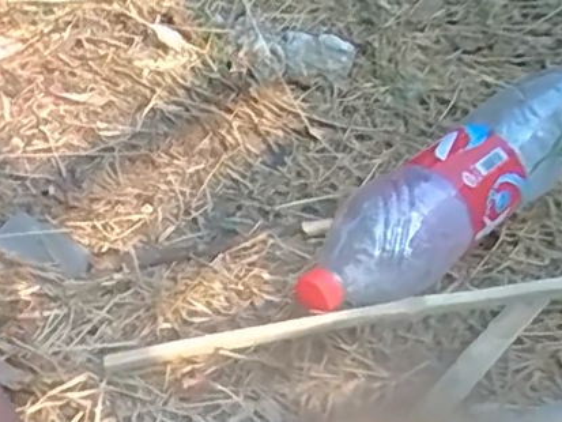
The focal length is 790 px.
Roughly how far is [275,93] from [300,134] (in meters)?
0.059

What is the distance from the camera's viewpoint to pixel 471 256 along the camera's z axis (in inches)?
24.14

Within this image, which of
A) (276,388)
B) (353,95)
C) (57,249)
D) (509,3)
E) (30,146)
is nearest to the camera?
(276,388)

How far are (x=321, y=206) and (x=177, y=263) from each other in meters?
0.137

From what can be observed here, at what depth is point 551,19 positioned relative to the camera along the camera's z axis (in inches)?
35.82

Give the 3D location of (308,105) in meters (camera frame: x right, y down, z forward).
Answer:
(0.026, -0.102, 0.768)

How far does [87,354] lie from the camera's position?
506 millimetres

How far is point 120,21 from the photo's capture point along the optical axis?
83.7 cm

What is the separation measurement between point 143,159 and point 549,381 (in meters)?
0.368

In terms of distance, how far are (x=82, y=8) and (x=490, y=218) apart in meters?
0.502

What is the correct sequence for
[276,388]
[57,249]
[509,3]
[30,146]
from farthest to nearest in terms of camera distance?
[509,3] > [30,146] > [57,249] > [276,388]

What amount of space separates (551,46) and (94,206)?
0.535 meters

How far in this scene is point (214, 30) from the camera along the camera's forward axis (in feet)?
2.742

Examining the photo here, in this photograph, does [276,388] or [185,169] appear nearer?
[276,388]

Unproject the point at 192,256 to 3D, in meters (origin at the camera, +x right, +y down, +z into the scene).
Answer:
(-0.066, 0.034, 0.592)

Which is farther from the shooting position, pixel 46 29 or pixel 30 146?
pixel 46 29

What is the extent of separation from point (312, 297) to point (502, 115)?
213 mm

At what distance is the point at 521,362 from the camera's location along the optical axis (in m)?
0.547

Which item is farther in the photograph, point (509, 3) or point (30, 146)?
point (509, 3)

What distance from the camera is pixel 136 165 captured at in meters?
0.675

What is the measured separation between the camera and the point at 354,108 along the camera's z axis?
2.554ft

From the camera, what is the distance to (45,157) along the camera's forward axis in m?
0.664

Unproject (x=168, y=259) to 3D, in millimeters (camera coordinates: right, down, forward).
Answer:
(-84, 36, 586)
